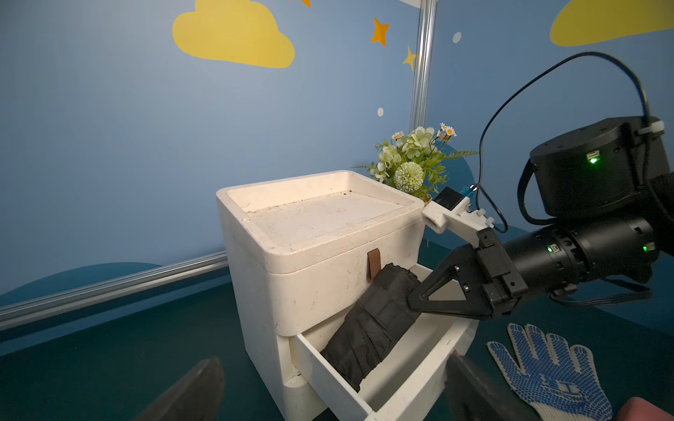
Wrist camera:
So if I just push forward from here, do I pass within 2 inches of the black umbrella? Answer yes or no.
No
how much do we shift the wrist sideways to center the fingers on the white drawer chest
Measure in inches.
0.5 to the left
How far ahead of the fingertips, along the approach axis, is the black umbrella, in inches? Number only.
4.8
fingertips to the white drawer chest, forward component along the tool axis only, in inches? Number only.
4.9
